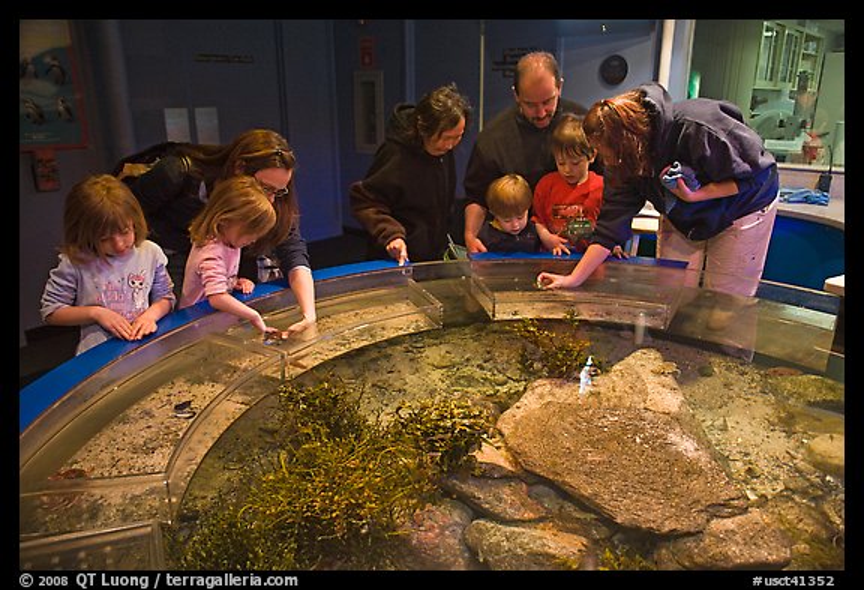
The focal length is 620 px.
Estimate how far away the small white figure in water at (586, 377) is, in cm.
277.9
